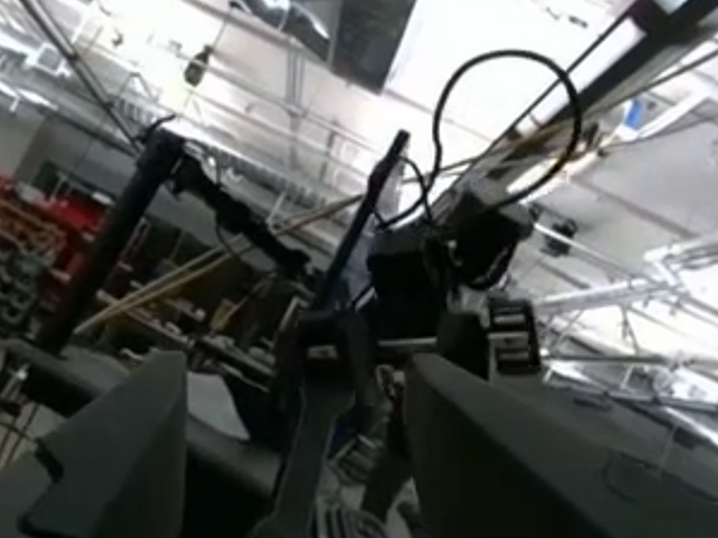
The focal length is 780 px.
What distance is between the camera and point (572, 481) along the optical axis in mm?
73

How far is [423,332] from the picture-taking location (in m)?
0.676

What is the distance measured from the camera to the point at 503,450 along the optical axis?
0.079 metres

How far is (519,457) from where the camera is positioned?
7.7 cm

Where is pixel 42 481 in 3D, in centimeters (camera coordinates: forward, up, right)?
(6.5, -1.9, -2.8)

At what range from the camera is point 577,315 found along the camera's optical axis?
13.156 ft

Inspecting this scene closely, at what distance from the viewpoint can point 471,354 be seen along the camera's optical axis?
0.659m

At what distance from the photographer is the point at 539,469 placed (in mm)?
74

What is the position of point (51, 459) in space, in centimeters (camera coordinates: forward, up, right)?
(7.0, -1.8, -2.9)

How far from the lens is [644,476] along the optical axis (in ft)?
0.245

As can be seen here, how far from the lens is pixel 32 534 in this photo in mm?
56
